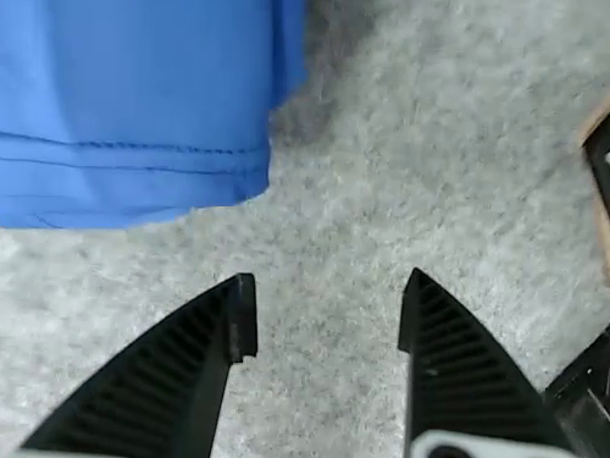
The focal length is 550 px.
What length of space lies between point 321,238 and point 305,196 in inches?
0.63

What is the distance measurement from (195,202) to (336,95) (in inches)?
2.48

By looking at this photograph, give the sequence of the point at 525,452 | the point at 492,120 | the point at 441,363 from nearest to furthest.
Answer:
the point at 525,452
the point at 441,363
the point at 492,120

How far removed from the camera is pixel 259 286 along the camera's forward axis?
19.2 centimetres

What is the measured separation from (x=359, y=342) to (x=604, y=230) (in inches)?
3.48

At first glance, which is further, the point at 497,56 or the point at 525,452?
the point at 497,56

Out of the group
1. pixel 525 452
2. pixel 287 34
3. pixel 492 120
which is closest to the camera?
pixel 525 452

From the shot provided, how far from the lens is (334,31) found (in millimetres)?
161

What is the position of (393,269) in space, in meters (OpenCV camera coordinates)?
(0.030, 0.014, 0.190)

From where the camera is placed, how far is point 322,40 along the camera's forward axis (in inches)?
6.36

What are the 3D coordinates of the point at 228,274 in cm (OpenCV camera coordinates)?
(-2.6, 1.5, 19.0)

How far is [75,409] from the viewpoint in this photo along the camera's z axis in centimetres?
8.6

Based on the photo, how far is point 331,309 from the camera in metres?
0.196

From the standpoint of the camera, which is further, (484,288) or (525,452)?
(484,288)

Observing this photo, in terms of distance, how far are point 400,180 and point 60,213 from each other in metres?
0.102

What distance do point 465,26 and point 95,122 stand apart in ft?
0.356

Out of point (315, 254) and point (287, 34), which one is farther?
point (315, 254)

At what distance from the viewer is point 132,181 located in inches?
4.80

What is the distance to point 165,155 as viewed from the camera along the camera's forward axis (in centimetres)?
12.0

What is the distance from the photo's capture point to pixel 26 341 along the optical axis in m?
0.200

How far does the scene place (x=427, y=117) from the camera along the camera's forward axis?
17.1cm

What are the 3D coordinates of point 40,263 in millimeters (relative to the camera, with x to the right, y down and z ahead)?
(-91, 12, 188)

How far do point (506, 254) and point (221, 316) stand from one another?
11.1 cm
